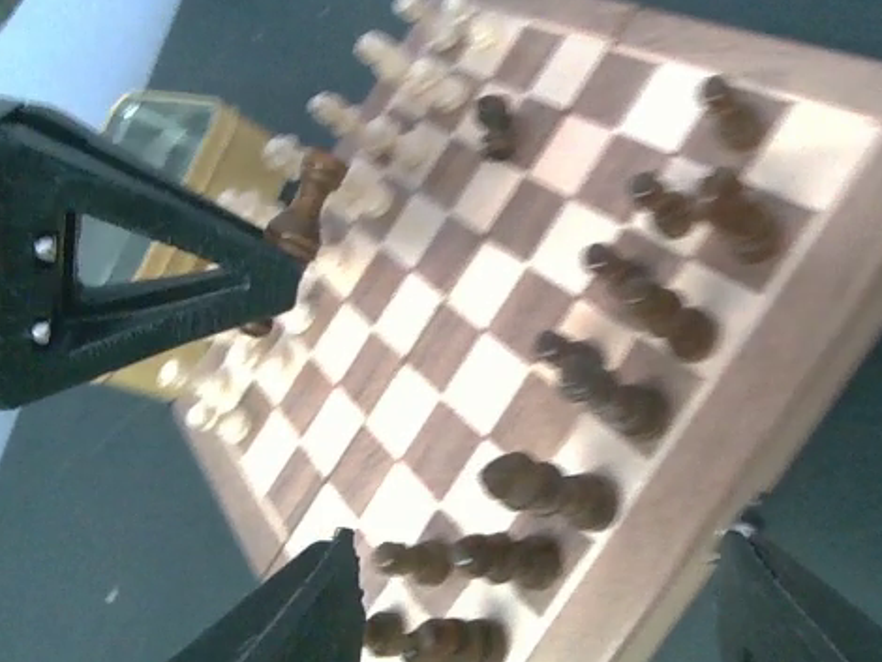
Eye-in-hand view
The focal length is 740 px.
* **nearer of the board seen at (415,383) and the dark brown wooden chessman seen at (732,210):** The dark brown wooden chessman
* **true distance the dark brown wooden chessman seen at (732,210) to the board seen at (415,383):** 6 inches
